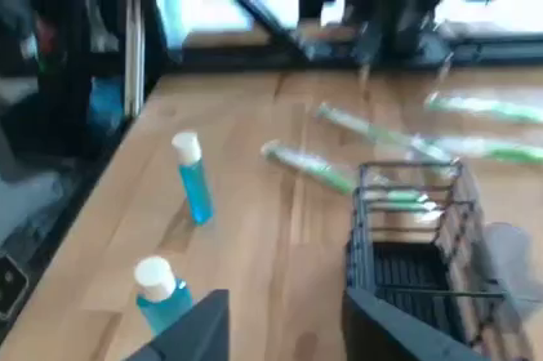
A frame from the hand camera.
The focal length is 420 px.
Looking at the gripper, is the small blue bottle @ x=185, y=141 off to its left or its right?
Answer:
left
